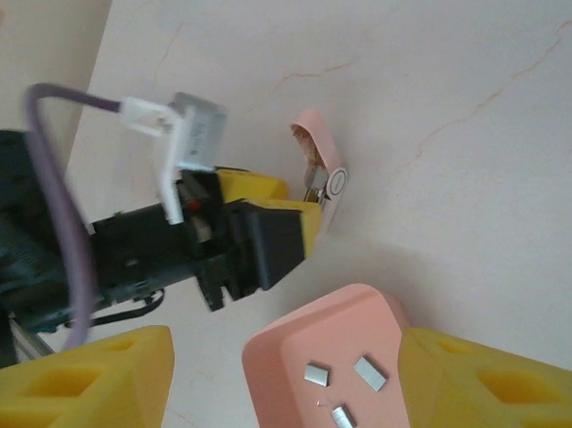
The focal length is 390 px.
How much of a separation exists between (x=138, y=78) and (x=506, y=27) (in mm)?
451

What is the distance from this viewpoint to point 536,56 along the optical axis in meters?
0.253

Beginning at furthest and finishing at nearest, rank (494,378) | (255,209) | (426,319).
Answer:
(426,319)
(255,209)
(494,378)

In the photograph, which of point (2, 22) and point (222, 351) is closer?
point (222, 351)

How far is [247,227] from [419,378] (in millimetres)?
166

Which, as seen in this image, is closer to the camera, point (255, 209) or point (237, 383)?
point (255, 209)

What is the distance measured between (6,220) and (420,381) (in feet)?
0.571

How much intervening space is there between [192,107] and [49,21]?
582mm

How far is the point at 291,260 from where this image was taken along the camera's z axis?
0.259 meters

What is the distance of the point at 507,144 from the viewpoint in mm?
256

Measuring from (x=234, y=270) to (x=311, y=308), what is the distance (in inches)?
2.82

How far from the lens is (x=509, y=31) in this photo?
0.868ft

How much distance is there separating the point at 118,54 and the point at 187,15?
157 millimetres

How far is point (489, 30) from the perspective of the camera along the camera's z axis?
0.893 ft

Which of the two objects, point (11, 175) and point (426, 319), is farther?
point (426, 319)

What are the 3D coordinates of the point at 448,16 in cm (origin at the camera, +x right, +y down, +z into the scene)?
(12.4, -15.1, 29.0)

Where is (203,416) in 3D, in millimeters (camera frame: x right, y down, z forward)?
(-79, 195, 370)

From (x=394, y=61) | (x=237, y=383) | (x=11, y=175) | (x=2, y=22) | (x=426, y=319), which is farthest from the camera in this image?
(x=2, y=22)

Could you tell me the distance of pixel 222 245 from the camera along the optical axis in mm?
242

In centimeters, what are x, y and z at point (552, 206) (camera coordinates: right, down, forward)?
(16.4, -0.5, 23.7)

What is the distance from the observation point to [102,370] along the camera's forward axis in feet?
0.227

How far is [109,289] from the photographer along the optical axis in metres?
0.231

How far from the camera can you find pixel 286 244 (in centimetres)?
25.2
